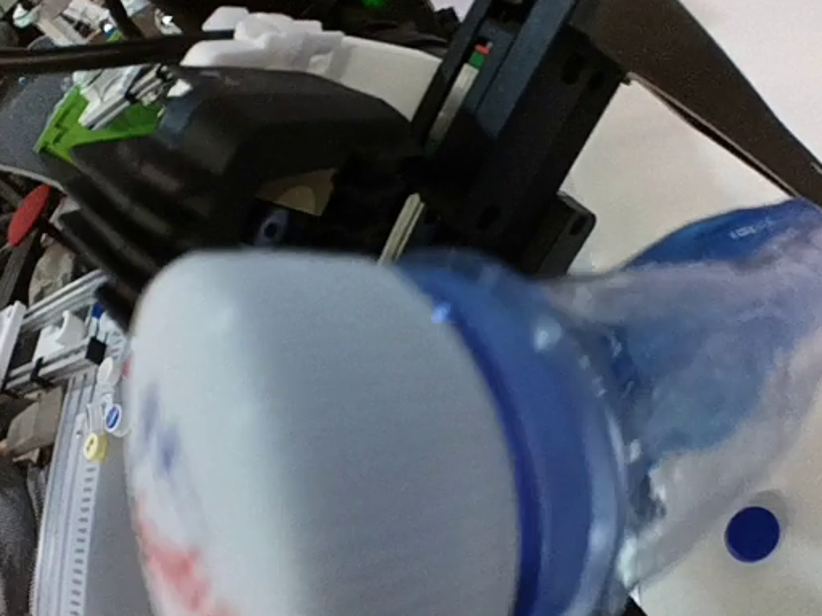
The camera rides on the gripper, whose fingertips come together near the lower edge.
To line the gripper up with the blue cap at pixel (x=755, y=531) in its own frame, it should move 153 mm right and 119 mm down.
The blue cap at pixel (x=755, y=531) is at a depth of 249 mm.
